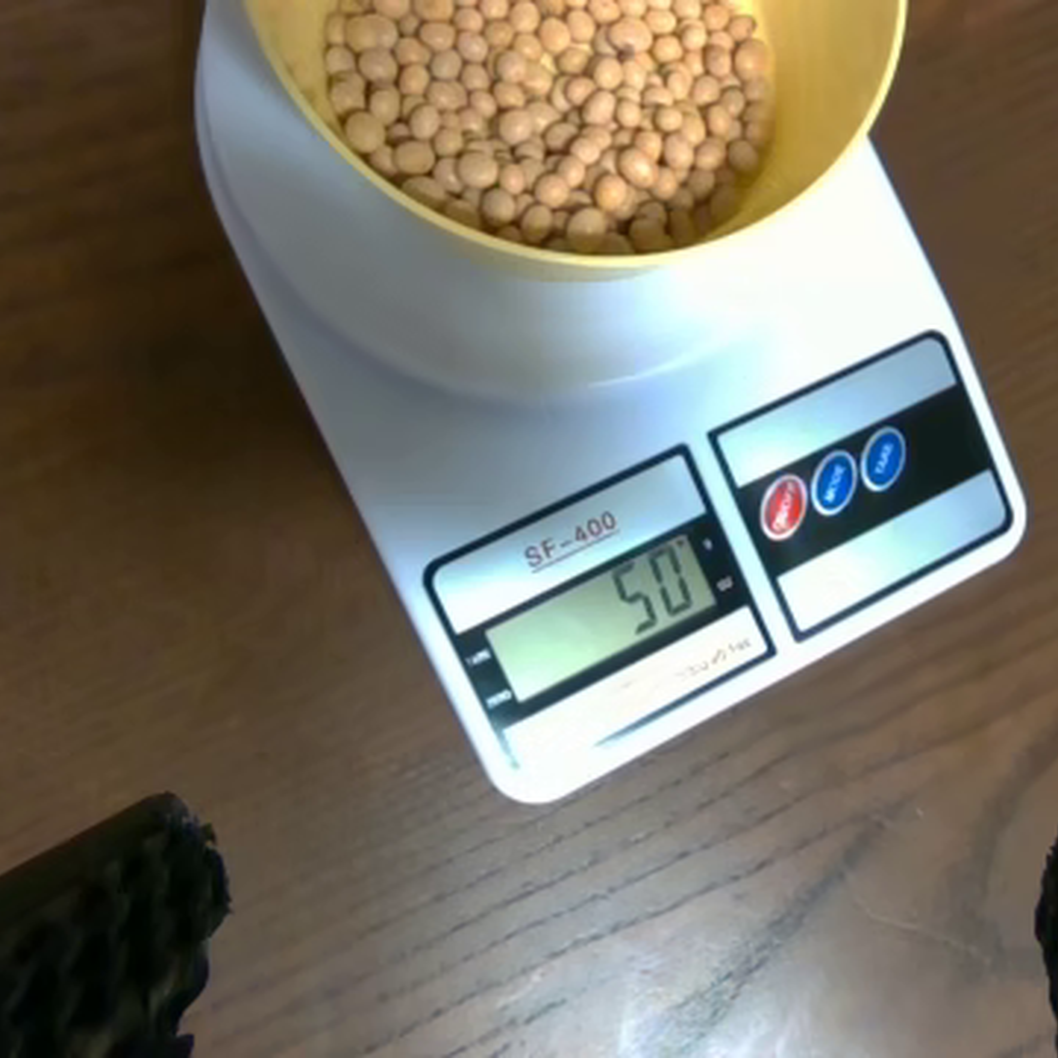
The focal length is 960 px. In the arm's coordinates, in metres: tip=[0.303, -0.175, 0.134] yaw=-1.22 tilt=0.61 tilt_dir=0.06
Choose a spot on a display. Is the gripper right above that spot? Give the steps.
Display: at (612, 612)
Spot straight below the gripper: (529, 746)
Offset right in the picture: about 0.019 m
Offset up in the picture: about 0.031 m
Picture right, in the arm's axes = (cos(yaw), sin(yaw)) = (cos(-1.22), sin(-1.22)) = (0.344, -0.939)
Picture up, in the arm's axes = (-sin(yaw), cos(yaw)) = (0.939, 0.344)
Move = offset right * picture right + offset up * picture up = 0.019 * (0.344, -0.939) + 0.031 * (0.939, 0.344) = (0.036, -0.007) m
New position = tip + move = (0.303, -0.175) + (0.036, -0.007) = (0.339, -0.182) m
Length of the move = sqrt(0.036^2 + (-0.007)^2) = 0.037 m
Lined up (within 0.02 m)? 0.037 >= 0.02, so no
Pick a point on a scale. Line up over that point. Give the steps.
Scale: at (671, 456)
Spot straight below the gripper: (529, 746)
Offset right in the picture: about 0.032 m
Offset up in the picture: about 0.067 m
Picture right, in the arm's axes = (cos(yaw), sin(yaw)) = (cos(-1.22), sin(-1.22)) = (0.344, -0.939)
Picture up, in the arm's axes = (-sin(yaw), cos(yaw)) = (0.939, 0.344)
Move = offset right * picture right + offset up * picture up = 0.032 * (0.344, -0.939) + 0.067 * (0.939, 0.344) = (0.074, -0.007) m
New position = tip + move = (0.303, -0.175) + (0.074, -0.007) = (0.377, -0.182) m
Length of the move = sqrt(0.074^2 + (-0.007)^2) = 0.074 m
Lined up to begin with (within 0.02 m)? 0.074 >= 0.02, so no
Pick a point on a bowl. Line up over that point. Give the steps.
Bowl: at (815, 133)
Spot straight below the gripper: (529, 746)
Offset right in the picture: about 0.051 m
Offset up in the picture: about 0.126 m
Picture right, in the arm's axes = (cos(yaw), sin(yaw)) = (cos(-1.22), sin(-1.22)) = (0.344, -0.939)
Picture up, in the arm's axes = (-sin(yaw), cos(yaw)) = (0.939, 0.344)
Move = offset right * picture right + offset up * picture up = 0.051 * (0.344, -0.939) + 0.126 * (0.939, 0.344) = (0.136, -0.005) m
New position = tip + move = (0.303, -0.175) + (0.136, -0.005) = (0.439, -0.180) m
Length of the move = sqrt(0.136^2 + (-0.005)^2) = 0.136 m
Lined up to begin with (within 0.02 m)? 0.136 >= 0.02, so no
